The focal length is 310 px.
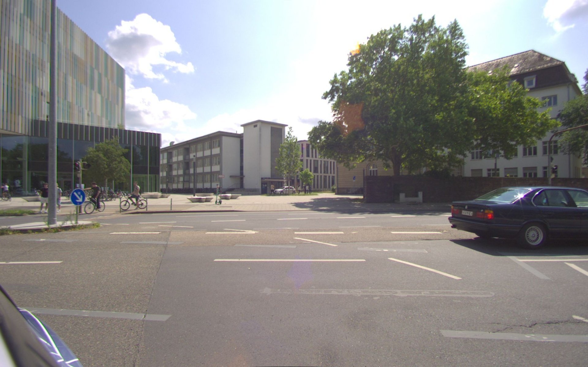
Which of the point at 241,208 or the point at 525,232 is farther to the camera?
the point at 241,208

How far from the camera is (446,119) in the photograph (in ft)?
73.4

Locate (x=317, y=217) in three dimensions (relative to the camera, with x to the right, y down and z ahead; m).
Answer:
(1.39, 1.73, 15.39)

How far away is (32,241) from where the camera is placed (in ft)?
26.8

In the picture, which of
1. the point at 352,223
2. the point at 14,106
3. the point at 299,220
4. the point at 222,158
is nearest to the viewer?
the point at 352,223

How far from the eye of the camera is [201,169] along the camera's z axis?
206 ft

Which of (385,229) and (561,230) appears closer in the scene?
(561,230)

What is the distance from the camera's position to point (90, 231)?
1017 centimetres

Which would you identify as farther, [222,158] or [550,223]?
[222,158]

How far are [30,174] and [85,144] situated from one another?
24.8 feet

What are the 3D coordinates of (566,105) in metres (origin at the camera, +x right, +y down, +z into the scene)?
(37.53, -10.15, 41.41)

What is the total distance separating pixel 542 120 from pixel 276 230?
86.4 ft

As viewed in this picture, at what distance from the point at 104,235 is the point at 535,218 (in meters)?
11.0

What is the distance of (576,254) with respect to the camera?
20.3 ft

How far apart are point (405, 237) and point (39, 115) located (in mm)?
51716

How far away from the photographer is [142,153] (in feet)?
162

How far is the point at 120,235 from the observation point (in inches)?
358

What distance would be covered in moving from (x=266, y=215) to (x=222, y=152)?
41262 mm

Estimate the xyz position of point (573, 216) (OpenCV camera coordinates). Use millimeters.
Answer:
(6296, 734, 6771)

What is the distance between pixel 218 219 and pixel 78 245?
7.42 meters

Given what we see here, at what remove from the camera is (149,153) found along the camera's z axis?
165ft

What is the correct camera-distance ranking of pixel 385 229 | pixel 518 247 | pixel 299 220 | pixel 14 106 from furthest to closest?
pixel 14 106, pixel 299 220, pixel 385 229, pixel 518 247

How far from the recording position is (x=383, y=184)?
26.7 metres
